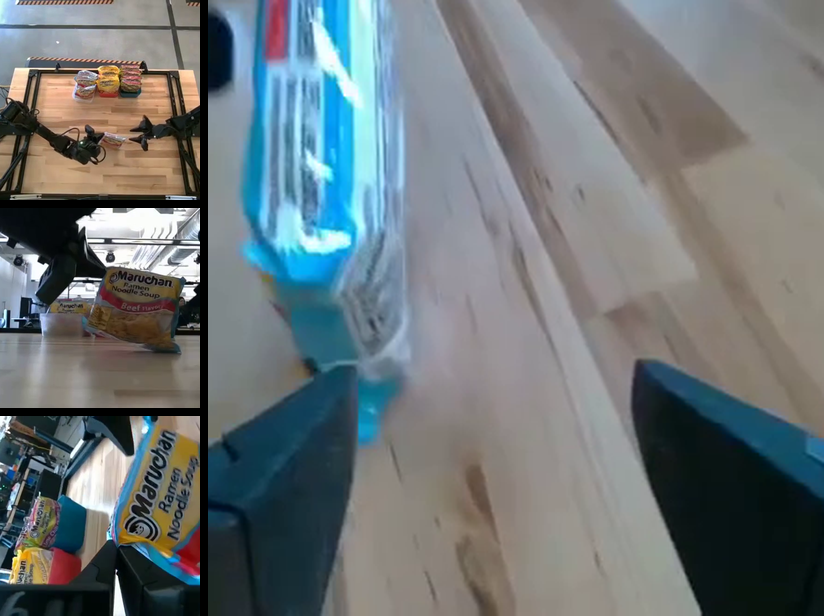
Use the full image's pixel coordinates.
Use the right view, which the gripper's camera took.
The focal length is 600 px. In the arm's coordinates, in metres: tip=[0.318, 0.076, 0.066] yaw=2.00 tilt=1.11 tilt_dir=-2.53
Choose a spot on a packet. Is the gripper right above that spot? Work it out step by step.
Packet: pixel (325, 153)
Going straight down, the gripper lands at: (582, 530)
Error right in the image ≈ -0.035 m
Error up in the image ≈ 0.060 m
Image right, in the arm's axes = (cos(yaw), sin(yaw)) = (cos(2.00), sin(2.00)) = (-0.416, 0.909)
Image up, in the arm's axes = (-sin(yaw), cos(yaw)) = (-0.909, -0.416)
Move = error right × image right + error up × image up = -0.035 × (-0.416, 0.909) + 0.060 × (-0.909, -0.416) = (-0.040, -0.057) m
Target = tip + move = (0.318, 0.076) + (-0.040, -0.057) = (0.278, 0.019) m
Length of the move = √((-0.040)² + (-0.057)²) = 0.070 m
Lined up (within 0.02 m)? 0.070 ≥ 0.02, so no
